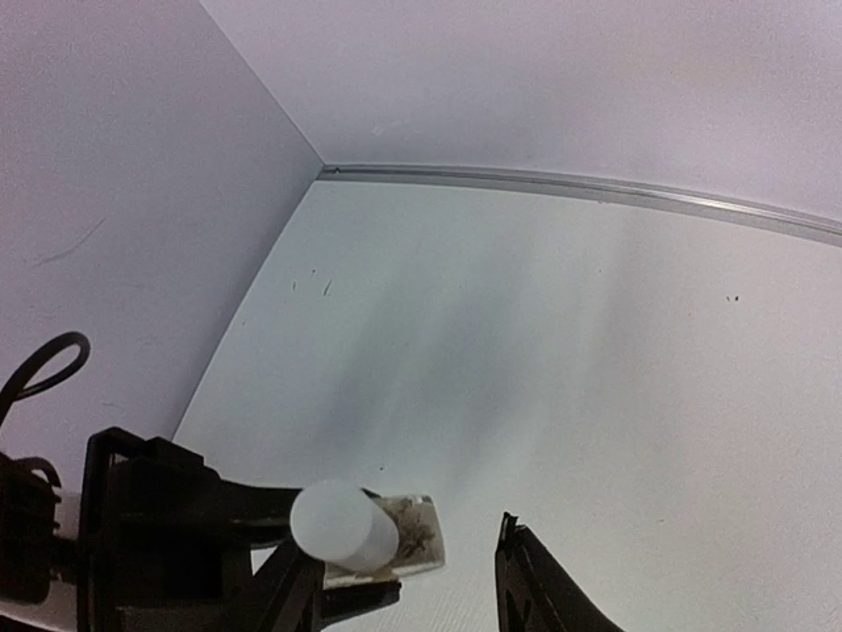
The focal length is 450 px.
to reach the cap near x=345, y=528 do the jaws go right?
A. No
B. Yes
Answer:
A
